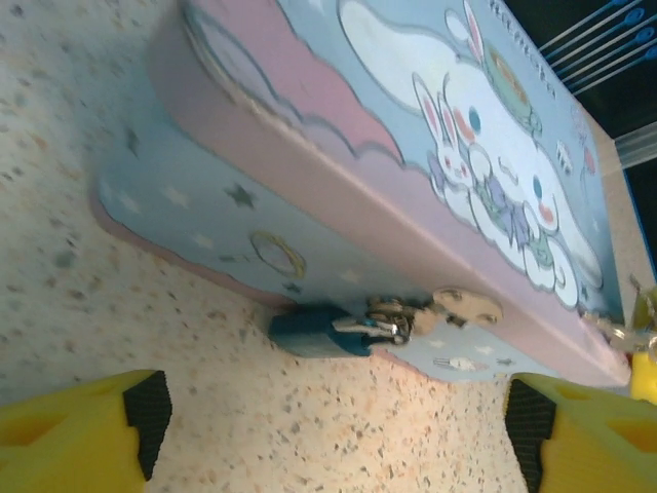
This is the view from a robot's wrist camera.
### How far from the spot at pixel (163, 475) is the spot at pixel (456, 23) in meters?
0.150

### Between the spot at pixel (386, 218) and the spot at pixel (481, 248), what's the distance in meters?
0.029

### Between the spot at pixel (401, 390) and the spot at pixel (386, 218), which is at greater depth?
spot at pixel (401, 390)

### Which is the closer of the two, the spot at pixel (577, 91) or the spot at pixel (456, 23)?
spot at pixel (456, 23)

### Estimate how far from the lens the spot at pixel (262, 261) is. Answer in meters.
0.106

